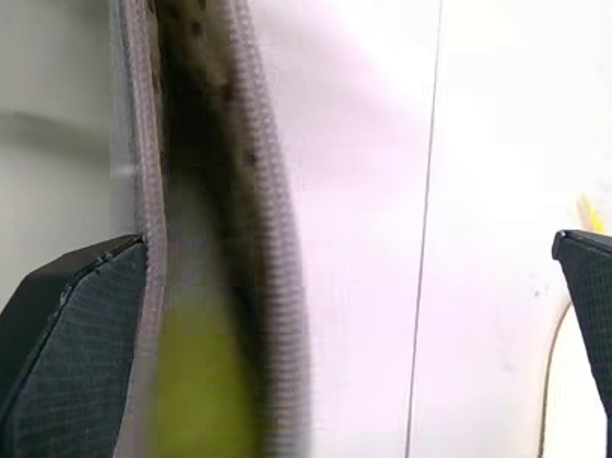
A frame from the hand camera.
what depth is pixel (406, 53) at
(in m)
0.318 metres

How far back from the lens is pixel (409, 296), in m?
0.288 metres

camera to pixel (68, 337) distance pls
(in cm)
6.9 centimetres

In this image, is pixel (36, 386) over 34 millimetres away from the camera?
Yep

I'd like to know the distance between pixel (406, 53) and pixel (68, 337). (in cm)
28.3 centimetres

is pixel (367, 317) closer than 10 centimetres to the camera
Nope

